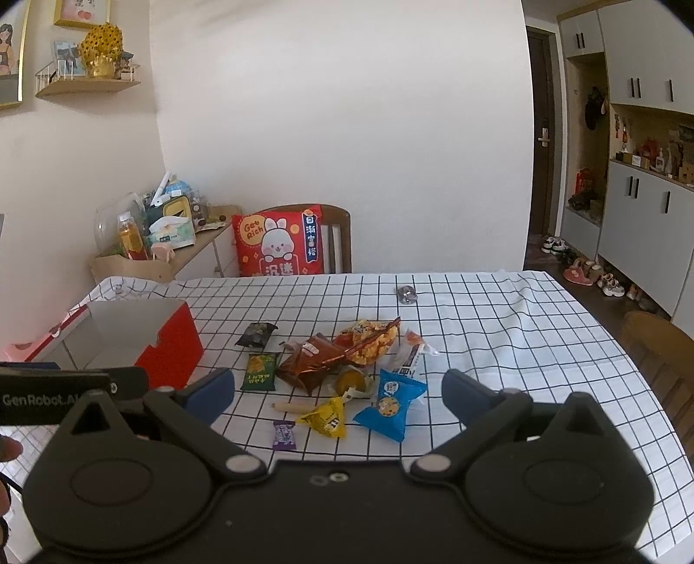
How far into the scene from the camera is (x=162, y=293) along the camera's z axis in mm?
744

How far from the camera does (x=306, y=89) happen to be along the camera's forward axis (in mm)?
1068

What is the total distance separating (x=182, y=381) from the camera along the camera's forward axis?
0.458 meters

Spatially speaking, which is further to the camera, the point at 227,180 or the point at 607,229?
the point at 607,229

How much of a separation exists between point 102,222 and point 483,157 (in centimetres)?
141.3

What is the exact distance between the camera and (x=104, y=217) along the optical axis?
783 mm

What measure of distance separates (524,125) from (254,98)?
1.118 meters

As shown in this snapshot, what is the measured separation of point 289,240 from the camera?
122.0 centimetres

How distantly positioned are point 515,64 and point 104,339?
1648 mm

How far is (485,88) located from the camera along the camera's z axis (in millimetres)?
998

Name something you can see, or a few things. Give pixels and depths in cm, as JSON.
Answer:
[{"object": "purple candy", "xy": [283, 435], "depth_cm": 36.8}, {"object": "yellow packet", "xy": [326, 418], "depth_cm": 37.1}, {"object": "green packet", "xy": [259, 372], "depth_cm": 47.1}, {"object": "brown Oreo bag", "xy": [310, 362], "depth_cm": 43.4}, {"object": "orange popcorn bag", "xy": [369, 341], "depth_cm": 44.4}, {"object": "blue cookie packet", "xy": [391, 404], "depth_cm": 36.6}]

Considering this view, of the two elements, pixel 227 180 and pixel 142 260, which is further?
pixel 227 180

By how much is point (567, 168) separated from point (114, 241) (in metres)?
3.342

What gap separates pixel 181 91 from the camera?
106.5 centimetres

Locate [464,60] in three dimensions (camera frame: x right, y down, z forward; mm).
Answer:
(487, -928, 952)

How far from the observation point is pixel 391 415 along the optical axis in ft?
1.172

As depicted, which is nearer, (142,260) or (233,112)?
(142,260)

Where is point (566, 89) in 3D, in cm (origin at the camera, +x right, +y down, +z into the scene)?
(201.6, -184.5, 189.9)
